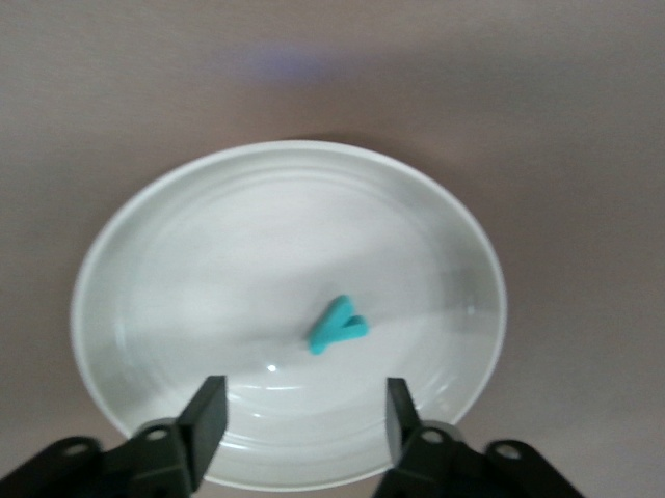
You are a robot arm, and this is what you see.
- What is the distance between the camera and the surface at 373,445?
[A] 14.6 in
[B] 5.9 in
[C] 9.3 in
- [C] 9.3 in
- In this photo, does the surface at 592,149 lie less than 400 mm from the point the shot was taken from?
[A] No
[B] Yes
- [B] Yes
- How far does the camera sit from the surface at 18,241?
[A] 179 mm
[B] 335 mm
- [A] 179 mm
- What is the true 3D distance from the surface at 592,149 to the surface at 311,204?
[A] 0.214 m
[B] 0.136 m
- [B] 0.136 m
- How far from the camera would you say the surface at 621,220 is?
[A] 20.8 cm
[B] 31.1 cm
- [A] 20.8 cm
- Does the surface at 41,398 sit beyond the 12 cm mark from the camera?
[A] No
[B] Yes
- [B] Yes
